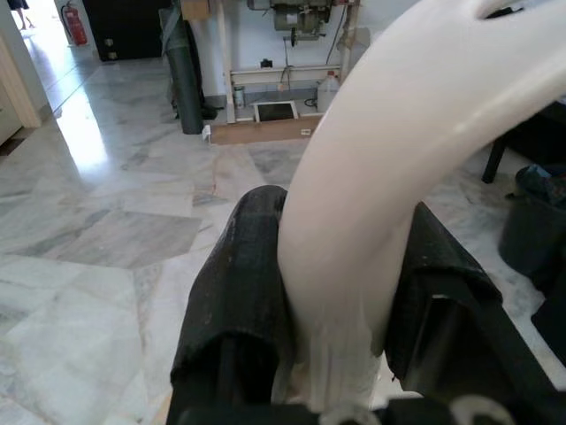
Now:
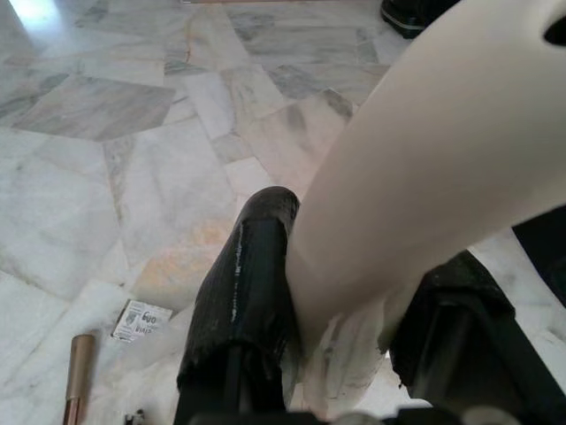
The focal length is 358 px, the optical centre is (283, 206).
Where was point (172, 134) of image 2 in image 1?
[198, 260]
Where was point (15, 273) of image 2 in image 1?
[34, 409]
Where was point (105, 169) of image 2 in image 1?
[134, 296]
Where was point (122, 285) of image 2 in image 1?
[139, 421]
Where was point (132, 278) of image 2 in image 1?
[150, 413]
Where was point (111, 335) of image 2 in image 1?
out of view
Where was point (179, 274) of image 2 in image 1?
hidden
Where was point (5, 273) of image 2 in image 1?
[25, 410]
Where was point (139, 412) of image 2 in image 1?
out of view
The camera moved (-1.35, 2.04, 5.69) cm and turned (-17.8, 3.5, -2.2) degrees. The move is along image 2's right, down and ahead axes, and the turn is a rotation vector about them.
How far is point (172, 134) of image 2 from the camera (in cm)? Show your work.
In image 1: (198, 260)
Lens distortion: small
Without the rotation = (198, 260) rotated by (17.8, -3.5, 2.2) degrees = (174, 144)
Disparity in y = 144 - 134 = 10 px
Pixels from centre = 144 - 206 = -62 px
Depth = (focal length * move down - pixels from centre * move ahead) / disparity = (358 * 2.04 - (-62) * 5.69) / 10 = (730.32 - (-352.78)) / 10 = 1083.1 / 10 = 108.3 cm
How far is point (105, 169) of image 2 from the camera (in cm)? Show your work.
In image 1: (134, 296)
Lens distortion: small
Without the rotation = (134, 296) rotated by (17.8, -3.5, 2.2) degrees = (111, 178)
Disparity in y = 178 - 169 = 9 px, too small to triangulate
Depth by eye: about 99.6 cm
